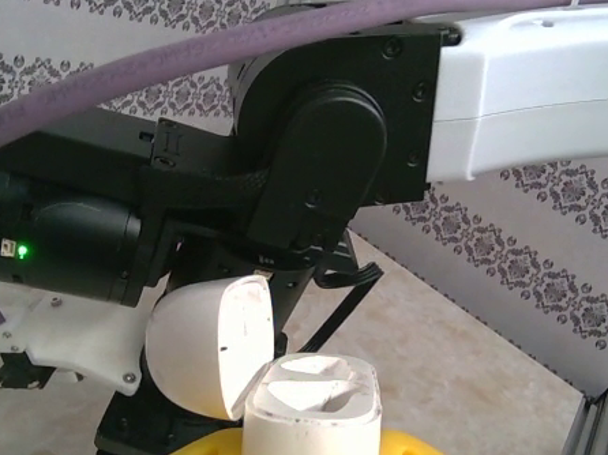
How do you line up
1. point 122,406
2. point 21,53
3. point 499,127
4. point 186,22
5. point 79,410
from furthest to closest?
point 186,22 → point 21,53 → point 79,410 → point 122,406 → point 499,127

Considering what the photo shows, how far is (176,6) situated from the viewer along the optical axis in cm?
77.6

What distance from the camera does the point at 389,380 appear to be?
54.7 centimetres

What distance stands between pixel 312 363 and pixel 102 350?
7.70 inches

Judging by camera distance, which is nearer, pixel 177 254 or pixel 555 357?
pixel 177 254

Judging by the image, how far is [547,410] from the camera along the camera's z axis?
0.61 metres

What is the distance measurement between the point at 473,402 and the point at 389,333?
12.2 centimetres

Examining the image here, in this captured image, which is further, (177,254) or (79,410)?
(79,410)

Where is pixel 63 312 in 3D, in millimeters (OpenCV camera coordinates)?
(-121, 43, 265)

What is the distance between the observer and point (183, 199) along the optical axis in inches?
7.36

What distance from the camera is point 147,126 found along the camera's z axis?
21.0 centimetres

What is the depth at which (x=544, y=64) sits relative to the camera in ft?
0.61

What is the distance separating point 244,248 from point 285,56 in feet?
0.24

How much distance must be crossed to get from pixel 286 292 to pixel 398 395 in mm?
365

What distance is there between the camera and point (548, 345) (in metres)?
0.77

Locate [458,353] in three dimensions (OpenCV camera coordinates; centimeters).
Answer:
(19.0, 15.5, 64.8)

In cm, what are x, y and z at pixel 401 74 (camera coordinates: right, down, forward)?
(3.0, -4.7, 17.0)

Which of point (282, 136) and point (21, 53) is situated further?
point (21, 53)

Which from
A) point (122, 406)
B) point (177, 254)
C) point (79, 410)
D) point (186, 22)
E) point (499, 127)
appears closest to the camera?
point (499, 127)

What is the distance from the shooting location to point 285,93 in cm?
16.7

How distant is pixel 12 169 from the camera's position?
7.12 inches

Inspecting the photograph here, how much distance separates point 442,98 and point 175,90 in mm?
744

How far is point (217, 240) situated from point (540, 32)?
13.4 cm
